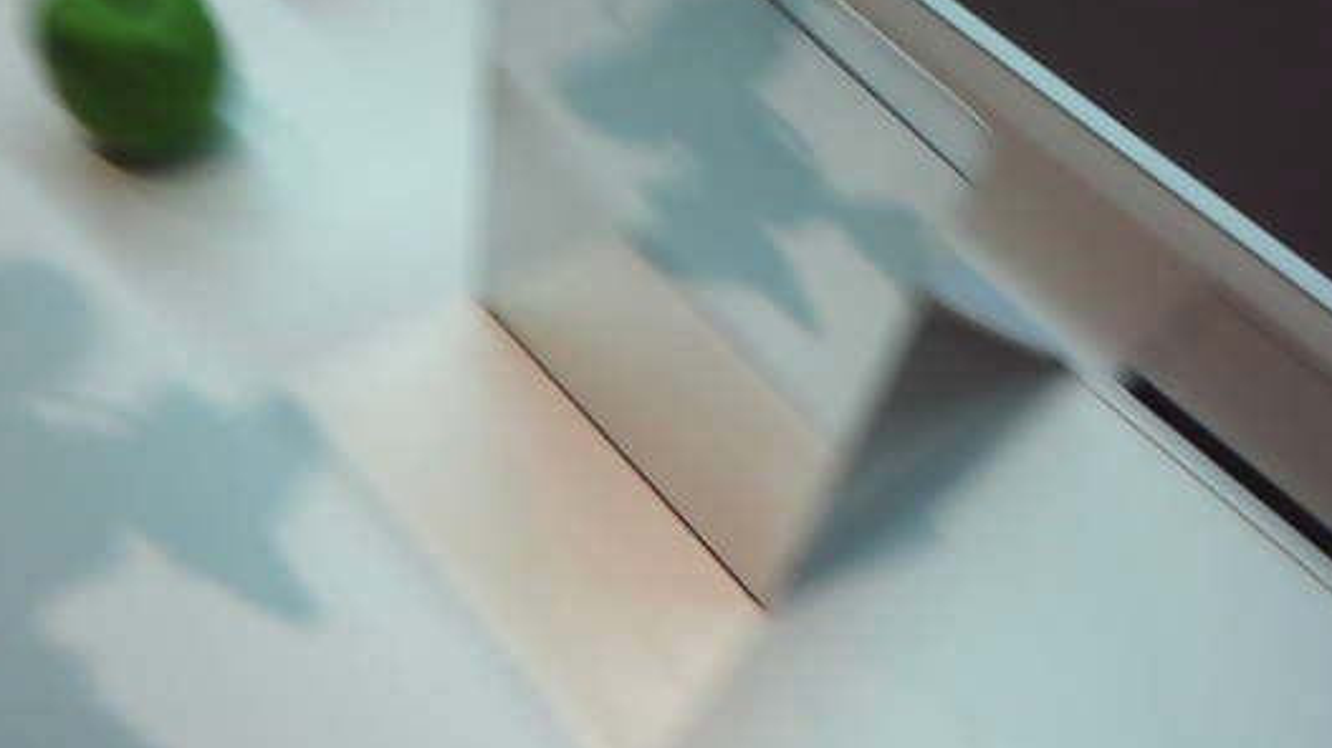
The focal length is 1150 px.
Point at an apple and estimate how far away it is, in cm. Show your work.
Position in the image: (132, 56)
Endpoints: (58, 99), (216, 20)
Apparent size = sqrt((216 - 58)**2 + (99 - 20)**2) = 177 px
Actual size ~ 7.7 cm
Depth = focal length * actual size / apparent size = 1150 * 7.7 / 177 = 50.0 cm
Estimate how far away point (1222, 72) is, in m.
0.573
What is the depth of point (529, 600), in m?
0.460
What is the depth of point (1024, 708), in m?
0.467
